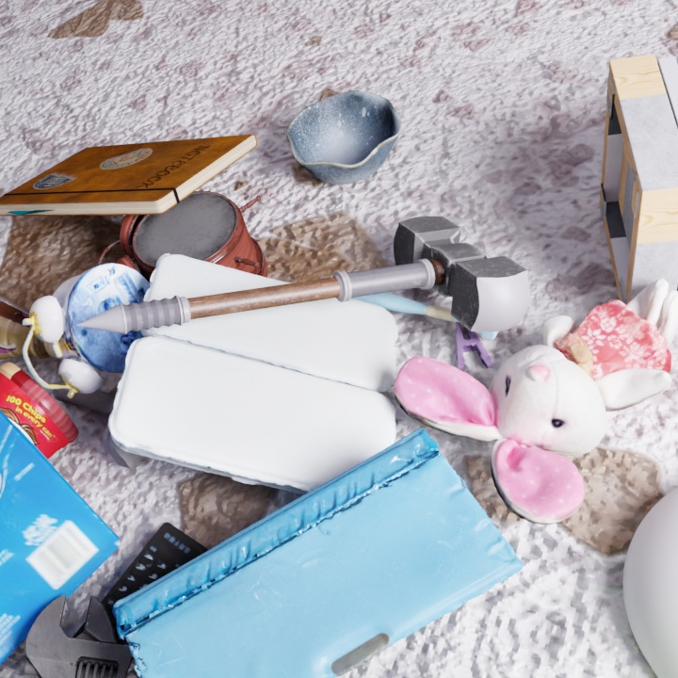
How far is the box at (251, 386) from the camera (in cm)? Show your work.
Endpoints: (127, 353), (396, 423)
Actual size: about 21.0 cm
Size in pixels = sqrt((396 - 127)^2 + (423 - 353)^2) = 278 px
Focal length: about 860 px
Distance = focal length * actual size / size in pixels = 860 * 21.0 / 278 = 65.0 cm
